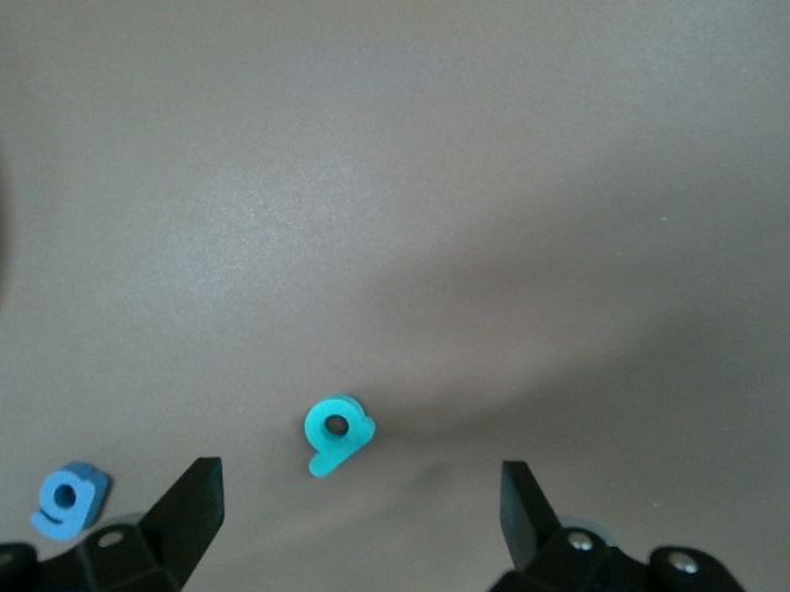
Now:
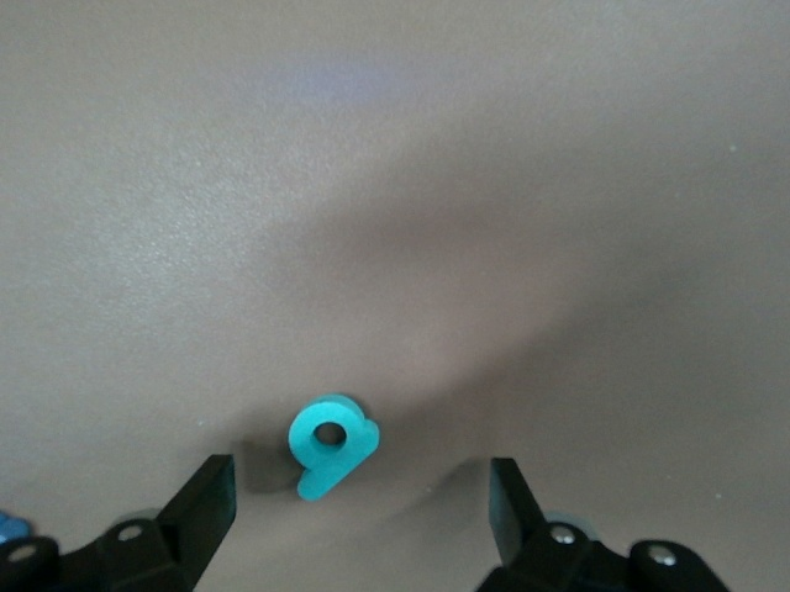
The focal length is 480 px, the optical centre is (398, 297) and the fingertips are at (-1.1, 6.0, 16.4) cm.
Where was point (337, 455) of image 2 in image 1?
[341, 441]
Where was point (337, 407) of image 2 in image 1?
[343, 404]
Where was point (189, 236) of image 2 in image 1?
[242, 267]
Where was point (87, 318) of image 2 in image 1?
[163, 324]
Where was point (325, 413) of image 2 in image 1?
[333, 408]
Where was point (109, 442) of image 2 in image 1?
[171, 419]
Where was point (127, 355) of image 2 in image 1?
[191, 354]
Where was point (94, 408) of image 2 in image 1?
[163, 393]
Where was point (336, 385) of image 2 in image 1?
[345, 386]
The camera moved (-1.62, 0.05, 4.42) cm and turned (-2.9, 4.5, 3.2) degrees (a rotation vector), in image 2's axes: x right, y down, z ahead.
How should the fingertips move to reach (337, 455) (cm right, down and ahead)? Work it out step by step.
In image 1: (341, 441)
Lens distortion: small
With the camera's turn undone = (341, 441) rotated by (2.9, -4.5, -3.2) degrees = (311, 420)
Shift in y = 420 - 455 = -35 px
Pixels from centre = 420 - 297 = 123 px
Depth = (focal length · move down - pixels from centre · move ahead) / shift = (480 · 0.05 - 123 · 4.42) / (-35) = (24 - 543.66) / (-35) = -519.66 / (-35) = 14.8 cm
Right of the camera = (x - centre x) · depth / focal length = (337 - 398) · 14.8 / 480 = -1.9 cm
Down from the camera = (y - centre y) · depth / focal length = (455 - 297) · 14.8 / 480 = 4.9 cm
Offset = (right, down, depth) - fingertips = (-1.9, 4.9, 14.8) - (-1.1, 6.0, 16.4) = (-0.8, -1.1, -1.6) cm
Would the fingertips close on that exact spot? maybe
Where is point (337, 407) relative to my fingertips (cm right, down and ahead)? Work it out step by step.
In image 1: (343, 404)
Lens distortion: small
With the camera's turn undone = (343, 404) rotated by (2.9, -4.5, -3.2) degrees = (311, 384)
Shift in x = 311 - 337 = -26 px
Pixels from centre = 311 - 398 = -87 px
Depth = (focal length · move right - pixels from centre · move ahead) / shift = (480 · (-1.62) - (-87) · 4.42) / (-26) = (-777.6 - (-384.54)) / (-26) = -393.06 / (-26) = 15.1 cm
Right of the camera = (x - centre x) · depth / focal length = (337 - 398) · 15.1 / 480 = -1.9 cm
Down from the camera = (y - centre y) · depth / focal length = (407 - 297) · 15.1 / 480 = 3.5 cm
Offset = (right, down, depth) - fingertips = (-1.9, 3.5, 15.1) - (-1.1, 6.0, 16.4) = (-0.8, -2.5, -1.3) cm
Would the fingertips close on that exact spot? no
